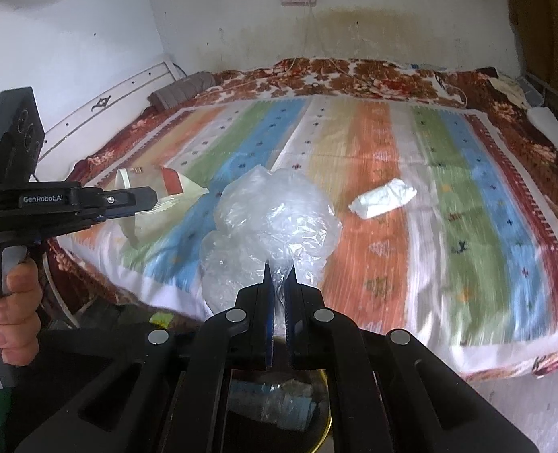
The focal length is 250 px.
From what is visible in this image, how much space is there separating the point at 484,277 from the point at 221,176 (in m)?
0.581

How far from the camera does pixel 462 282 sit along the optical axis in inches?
11.36

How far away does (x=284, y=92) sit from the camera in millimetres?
954

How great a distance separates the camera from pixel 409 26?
2.480 feet

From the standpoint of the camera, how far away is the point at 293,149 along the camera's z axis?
60.4 centimetres

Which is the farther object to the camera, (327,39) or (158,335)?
(327,39)

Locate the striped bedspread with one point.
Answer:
(480, 235)

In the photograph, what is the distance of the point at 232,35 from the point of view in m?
1.079

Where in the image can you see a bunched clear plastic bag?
(275,219)

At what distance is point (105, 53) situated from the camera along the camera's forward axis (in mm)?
869

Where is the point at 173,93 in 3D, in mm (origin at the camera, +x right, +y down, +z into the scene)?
(-591, -735, 1143)

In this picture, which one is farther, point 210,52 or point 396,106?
point 210,52

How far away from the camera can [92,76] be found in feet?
2.810

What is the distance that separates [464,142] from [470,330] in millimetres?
550

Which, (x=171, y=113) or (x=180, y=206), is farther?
(x=171, y=113)

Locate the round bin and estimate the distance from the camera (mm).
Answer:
(279, 404), 426 mm

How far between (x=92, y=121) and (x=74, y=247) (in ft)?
2.621

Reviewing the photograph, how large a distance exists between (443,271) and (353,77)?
0.980m

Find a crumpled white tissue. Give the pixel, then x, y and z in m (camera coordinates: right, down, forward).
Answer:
[383,197], at (0.192, -0.051, 0.424)

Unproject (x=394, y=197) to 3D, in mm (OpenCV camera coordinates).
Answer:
(212, -50, 420)

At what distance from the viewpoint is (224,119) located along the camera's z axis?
33.41 inches
